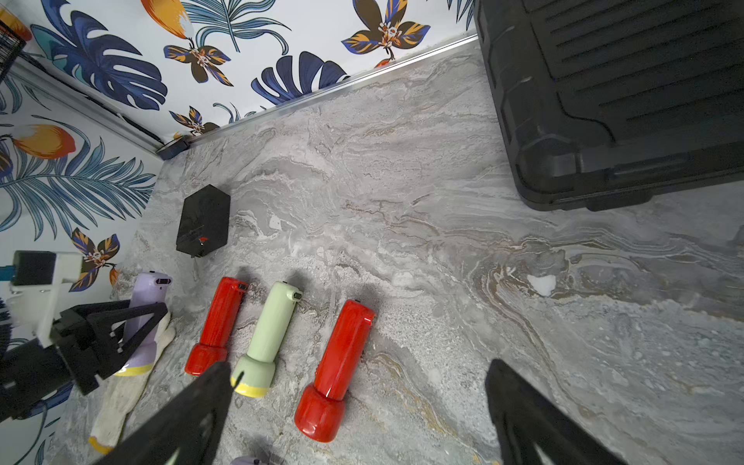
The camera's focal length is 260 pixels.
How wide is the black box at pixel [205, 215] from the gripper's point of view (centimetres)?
Just about 8.2 cm.

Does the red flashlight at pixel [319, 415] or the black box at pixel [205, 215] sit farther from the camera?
That's the black box.

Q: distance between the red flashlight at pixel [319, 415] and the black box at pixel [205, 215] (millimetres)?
That's roughly 347 mm.

